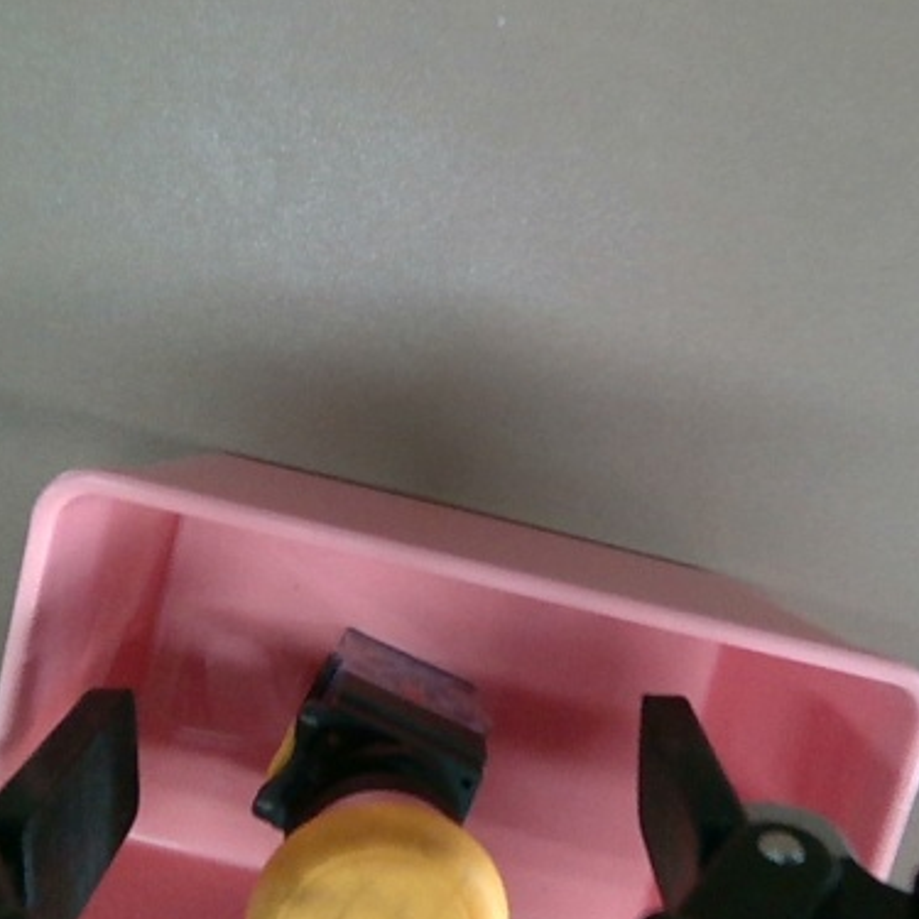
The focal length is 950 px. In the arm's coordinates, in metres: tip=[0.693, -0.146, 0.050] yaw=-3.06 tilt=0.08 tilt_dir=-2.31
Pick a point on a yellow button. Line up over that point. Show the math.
Yellow button: at (376, 895)
Spot straight below the gripper: (397, 704)
Offset right in the image ≈ -0.004 m
Offset up in the image ≈ -0.012 m
Image right, in the arm's axes = (cos(yaw), sin(yaw)) = (cos(-3.06), sin(-3.06)) = (-0.997, -0.082)
Image up, in the arm's axes = (-sin(yaw), cos(yaw)) = (0.082, -0.997)
Move = offset right * image right + offset up * image up = -0.004 * (-0.997, -0.082) + (-0.012) * (0.082, -0.997) = (0.003, 0.012) m
Goal = tip + move = (0.693, -0.146) + (0.003, 0.012) = (0.696, -0.134) m
Distance to move = sqrt(0.003^2 + 0.012^2) = 0.012 m
Lined up to begin with (within 0.02 m)? 0.012 < 0.02, so yes
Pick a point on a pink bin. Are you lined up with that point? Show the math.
Pink bin: at (503, 584)
Spot straight below the gripper: (397, 704)
Offset right in the image ≈ 0.017 m
Offset up in the image ≈ 0.028 m
Image right, in the arm's axes = (cos(yaw), sin(yaw)) = (cos(-3.06), sin(-3.06)) = (-0.997, -0.082)
Image up, in the arm's axes = (-sin(yaw), cos(yaw)) = (0.082, -0.997)
Move = offset right * image right + offset up * image up = 0.017 * (-0.997, -0.082) + 0.028 * (0.082, -0.997) = (-0.015, -0.029) m
Goal = tip + move = (0.693, -0.146) + (-0.015, -0.029) = (0.678, -0.175) m
Distance to move = sqrt((-0.015)^2 + (-0.029)^2) = 0.033 m
Lined up (within 0.02 m)? 0.033 >= 0.02, so no
